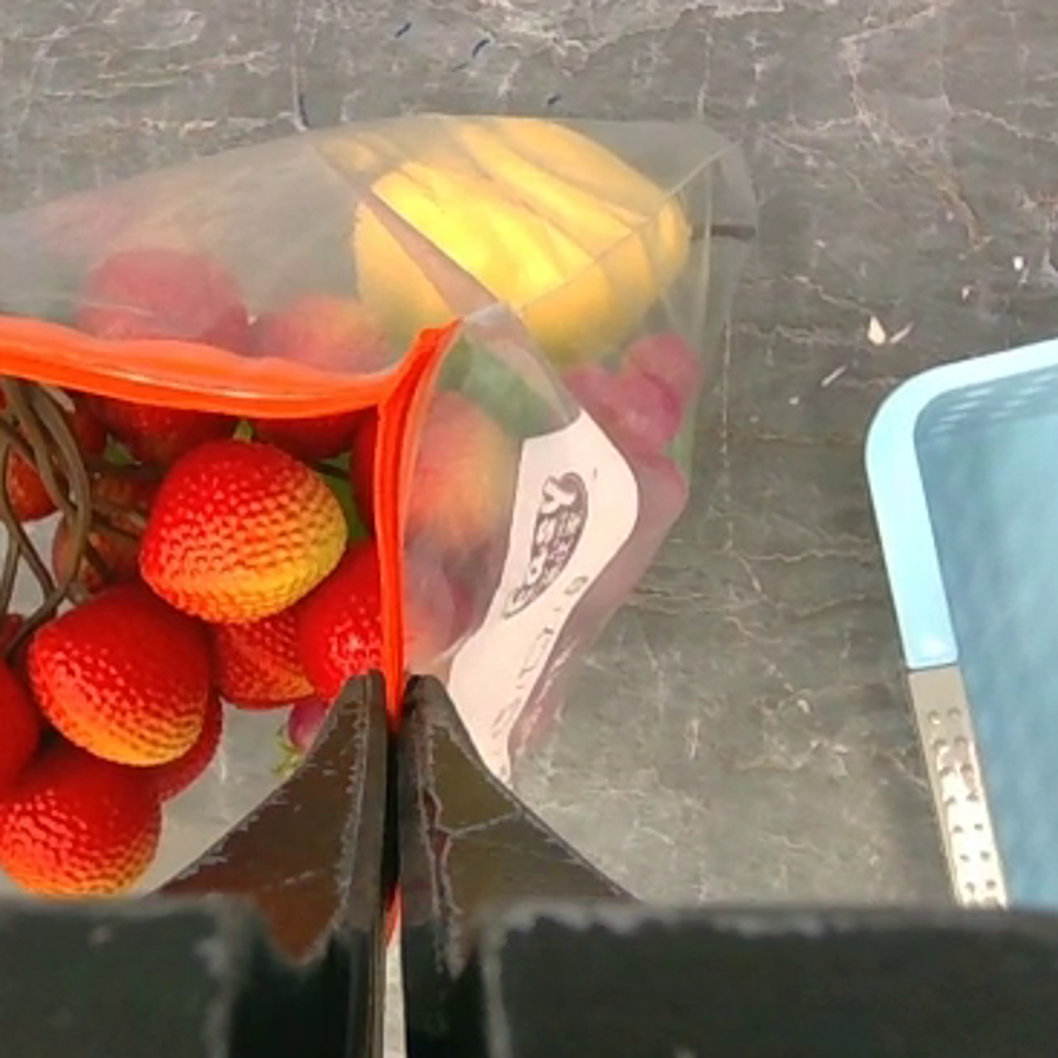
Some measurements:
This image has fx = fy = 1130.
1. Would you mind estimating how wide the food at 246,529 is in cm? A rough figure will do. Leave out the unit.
3
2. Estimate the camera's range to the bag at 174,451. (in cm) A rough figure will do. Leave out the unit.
23
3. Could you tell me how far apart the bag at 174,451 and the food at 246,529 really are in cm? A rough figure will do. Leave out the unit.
3
